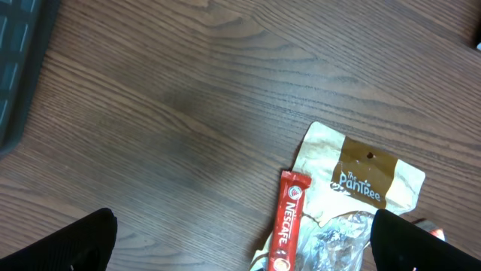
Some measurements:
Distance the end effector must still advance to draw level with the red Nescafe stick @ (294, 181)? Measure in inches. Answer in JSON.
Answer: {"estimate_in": 6.1}
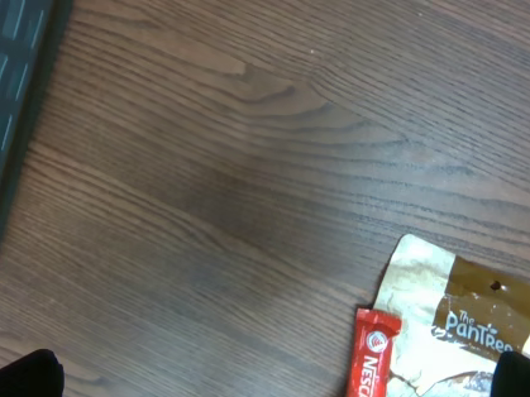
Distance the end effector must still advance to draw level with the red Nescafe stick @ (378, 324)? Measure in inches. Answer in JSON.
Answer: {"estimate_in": 6.9}
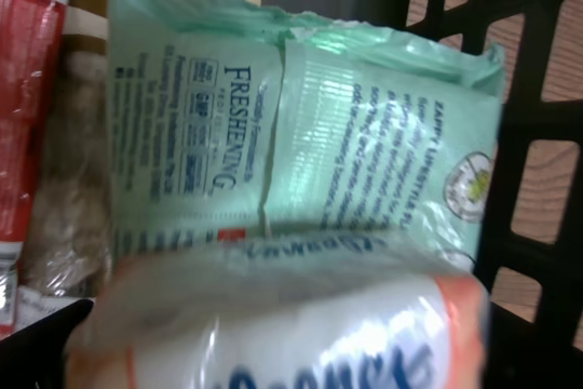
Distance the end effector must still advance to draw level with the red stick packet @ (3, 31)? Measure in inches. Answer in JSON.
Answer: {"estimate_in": 2.0}
